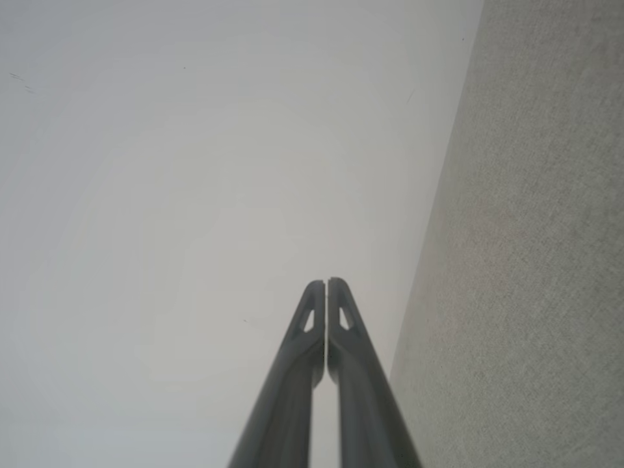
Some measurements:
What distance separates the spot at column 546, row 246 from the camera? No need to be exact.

19 cm.

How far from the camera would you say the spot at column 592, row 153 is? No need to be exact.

16 cm.

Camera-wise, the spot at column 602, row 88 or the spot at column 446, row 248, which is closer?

The spot at column 602, row 88.

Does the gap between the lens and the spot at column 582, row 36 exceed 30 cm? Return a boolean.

False

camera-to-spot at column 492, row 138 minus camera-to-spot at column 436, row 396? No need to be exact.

-10 cm.

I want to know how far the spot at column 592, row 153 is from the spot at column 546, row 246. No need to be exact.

6 cm.

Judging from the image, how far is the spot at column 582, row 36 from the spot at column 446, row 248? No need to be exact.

23 cm.

